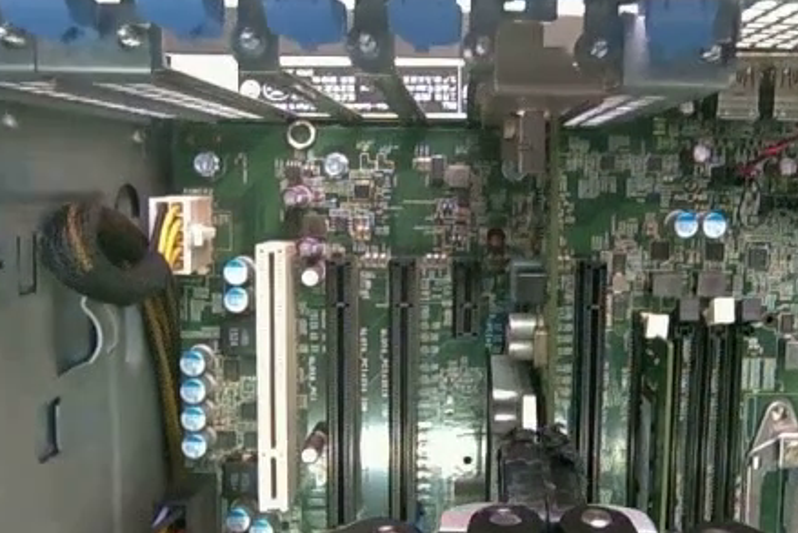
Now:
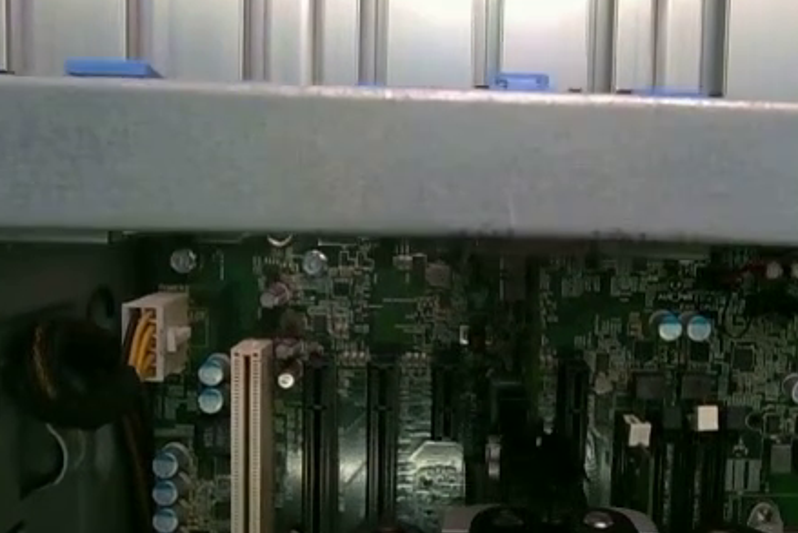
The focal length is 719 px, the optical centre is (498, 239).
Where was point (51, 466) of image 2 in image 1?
[85, 350]
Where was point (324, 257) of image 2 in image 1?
[345, 159]
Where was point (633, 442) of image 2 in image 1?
[651, 335]
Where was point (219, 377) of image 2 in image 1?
[243, 277]
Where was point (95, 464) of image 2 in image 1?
[125, 357]
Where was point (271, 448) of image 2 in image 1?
[295, 348]
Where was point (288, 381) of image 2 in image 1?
[311, 278]
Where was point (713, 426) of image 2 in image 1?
[729, 318]
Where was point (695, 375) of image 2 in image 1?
[711, 273]
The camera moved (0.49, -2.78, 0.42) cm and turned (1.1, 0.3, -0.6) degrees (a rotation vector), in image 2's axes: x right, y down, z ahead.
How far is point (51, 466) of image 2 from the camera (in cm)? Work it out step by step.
In image 1: (85, 350)
Lens distortion: small
Corrected for the turn = (85, 350) rotated by (-1.1, -0.3, 0.6) degrees = (77, 360)
Shift in y = 360 - 466 = -106 px
Pixels from centre = 360 - 239 = 121 px
Depth = (focal length * move down - pixels from centre * move ahead) / shift = (719 * (-2.78) - 121 * 0.42) / (-106) = (-1998.82 - 50.82) / (-106) = -2049.64 / (-106) = 19.3 cm
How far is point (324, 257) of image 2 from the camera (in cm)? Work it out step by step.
In image 1: (345, 159)
Lens distortion: small
Corrected for the turn = (345, 159) rotated by (-1.1, -0.3, 0.6) degrees = (342, 171)
Shift in y = 171 - 257 = -86 px
Pixels from centre = 171 - 239 = -68 px
Depth = (focal length * move down - pixels from centre * move ahead) / shift = (719 * (-2.78) - (-68) * 0.42) / (-86) = (-1998.82 - (-28.56)) / (-86) = -1970.26 / (-86) = 22.9 cm
